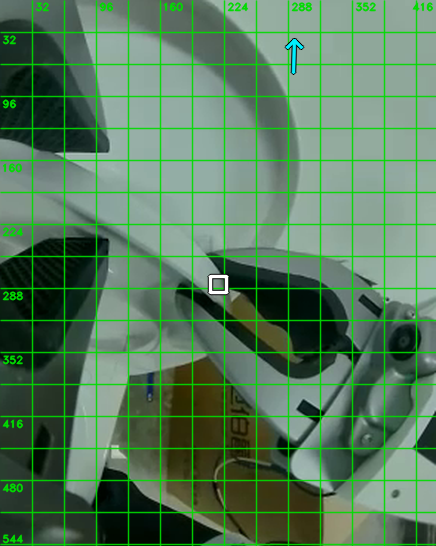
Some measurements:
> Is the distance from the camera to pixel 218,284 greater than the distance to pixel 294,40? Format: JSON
{"answer": false}
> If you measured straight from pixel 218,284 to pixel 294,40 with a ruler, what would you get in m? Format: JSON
{"answer_m": 0.316}
